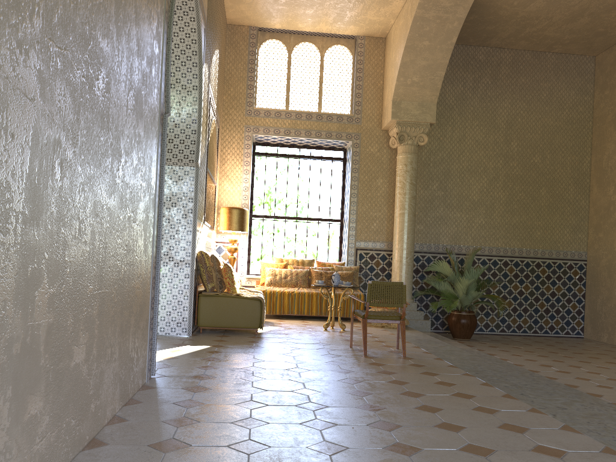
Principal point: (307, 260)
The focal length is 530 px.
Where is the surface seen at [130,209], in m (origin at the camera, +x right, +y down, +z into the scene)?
(-1.63, -0.47, 4.89)

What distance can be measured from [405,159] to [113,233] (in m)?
11.1

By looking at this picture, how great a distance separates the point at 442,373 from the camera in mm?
7350

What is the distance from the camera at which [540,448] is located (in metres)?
4.35

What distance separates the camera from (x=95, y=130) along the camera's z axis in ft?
12.4

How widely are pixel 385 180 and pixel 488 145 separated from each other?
3.21m

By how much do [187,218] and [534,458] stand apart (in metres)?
7.25

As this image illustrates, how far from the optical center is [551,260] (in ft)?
51.2

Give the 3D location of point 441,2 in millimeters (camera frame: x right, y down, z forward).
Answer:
(2994, -5799, 11969)

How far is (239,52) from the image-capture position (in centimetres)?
1481

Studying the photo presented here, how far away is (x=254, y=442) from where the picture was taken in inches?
164

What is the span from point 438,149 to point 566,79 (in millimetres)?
4431

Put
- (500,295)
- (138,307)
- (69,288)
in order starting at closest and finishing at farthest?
(69,288) < (138,307) < (500,295)

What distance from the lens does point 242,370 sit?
22.6 feet

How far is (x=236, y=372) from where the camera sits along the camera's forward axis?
676 cm

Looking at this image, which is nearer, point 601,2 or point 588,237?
point 601,2

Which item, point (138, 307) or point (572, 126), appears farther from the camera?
point (572, 126)

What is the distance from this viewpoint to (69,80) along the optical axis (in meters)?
3.24

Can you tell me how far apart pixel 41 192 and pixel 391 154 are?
13.1 metres

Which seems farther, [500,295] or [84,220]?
[500,295]

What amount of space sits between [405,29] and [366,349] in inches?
333

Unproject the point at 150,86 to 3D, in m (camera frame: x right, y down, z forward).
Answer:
(-1.63, -1.80, 5.51)

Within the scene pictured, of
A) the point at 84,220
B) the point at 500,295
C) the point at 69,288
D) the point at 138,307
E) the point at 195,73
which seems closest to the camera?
the point at 69,288
